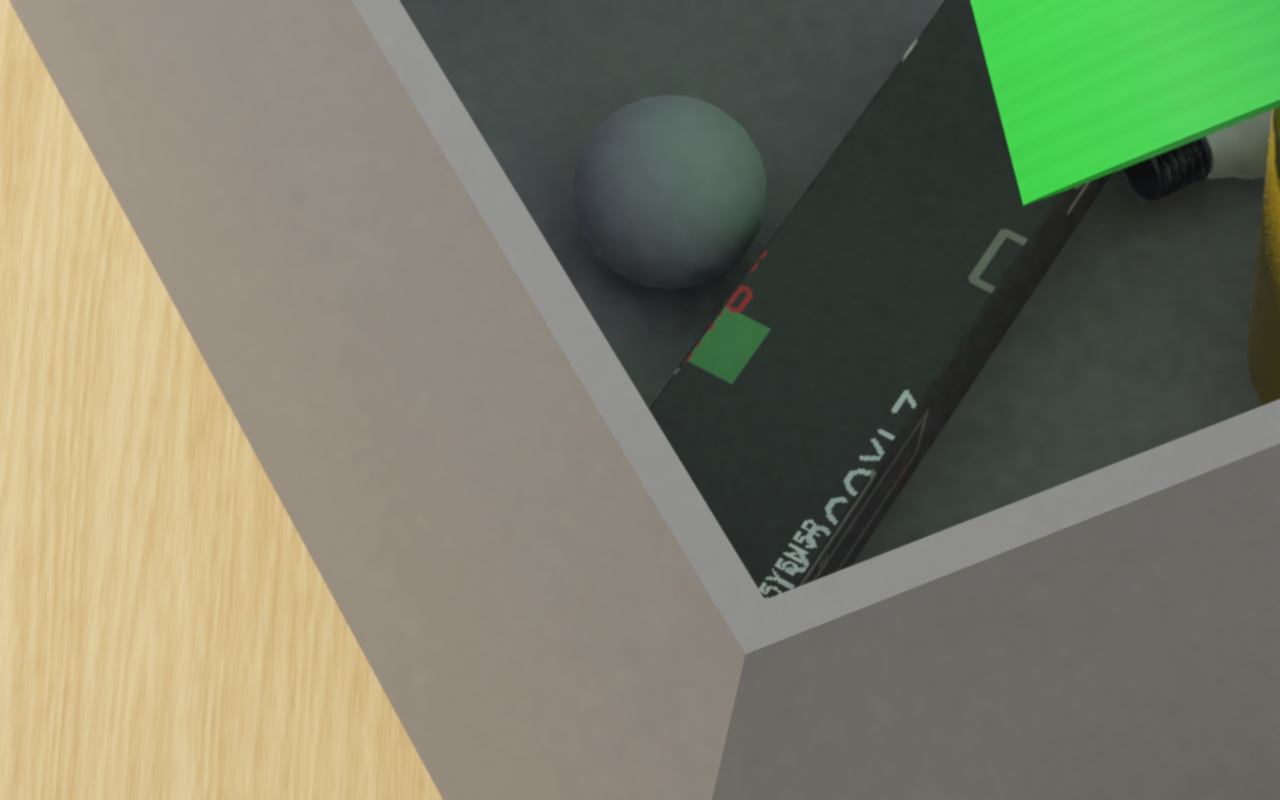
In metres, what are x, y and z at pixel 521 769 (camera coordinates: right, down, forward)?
(-0.021, 0.065, 0.697)

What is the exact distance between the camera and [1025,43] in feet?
2.29

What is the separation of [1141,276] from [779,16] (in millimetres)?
101

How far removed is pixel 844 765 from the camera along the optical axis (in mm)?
624

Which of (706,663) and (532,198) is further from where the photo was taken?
(532,198)

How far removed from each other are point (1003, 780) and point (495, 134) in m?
0.24

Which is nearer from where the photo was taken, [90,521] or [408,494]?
[408,494]

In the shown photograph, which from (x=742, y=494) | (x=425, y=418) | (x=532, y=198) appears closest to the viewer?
(x=425, y=418)

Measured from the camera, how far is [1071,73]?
68.9 cm

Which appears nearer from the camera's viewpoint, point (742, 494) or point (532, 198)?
point (742, 494)

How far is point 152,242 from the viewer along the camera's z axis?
0.81 metres

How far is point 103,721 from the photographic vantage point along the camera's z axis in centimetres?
75.3

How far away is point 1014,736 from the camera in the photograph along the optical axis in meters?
0.65

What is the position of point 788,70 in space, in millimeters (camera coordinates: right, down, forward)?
(32, -72, 861)

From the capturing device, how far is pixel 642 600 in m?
0.61

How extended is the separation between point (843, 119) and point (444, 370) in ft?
0.71

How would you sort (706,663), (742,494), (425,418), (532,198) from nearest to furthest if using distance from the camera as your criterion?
(706,663) → (425,418) → (742,494) → (532,198)

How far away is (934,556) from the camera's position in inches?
23.17

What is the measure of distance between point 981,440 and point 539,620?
175 mm

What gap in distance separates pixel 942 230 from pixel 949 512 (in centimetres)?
5.7

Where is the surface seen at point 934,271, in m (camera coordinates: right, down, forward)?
(0.059, -0.026, 0.789)

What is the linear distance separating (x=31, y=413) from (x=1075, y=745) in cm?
24.0

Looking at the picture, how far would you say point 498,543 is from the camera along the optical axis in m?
0.67
